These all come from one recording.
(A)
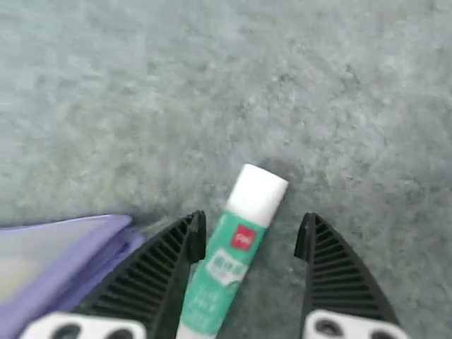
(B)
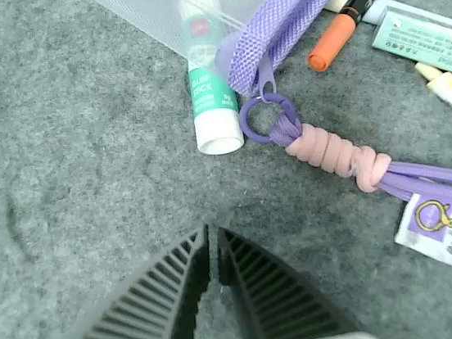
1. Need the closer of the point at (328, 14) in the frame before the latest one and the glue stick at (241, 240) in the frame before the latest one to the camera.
The glue stick at (241, 240) in the frame before the latest one, it seems.
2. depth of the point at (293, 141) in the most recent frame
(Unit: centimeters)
15.5 centimeters, roughly.
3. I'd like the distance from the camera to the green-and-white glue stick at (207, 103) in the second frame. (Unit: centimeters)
Maybe 15.5 centimeters.
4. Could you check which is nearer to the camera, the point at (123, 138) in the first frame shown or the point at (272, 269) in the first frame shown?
Closer: the point at (272, 269) in the first frame shown
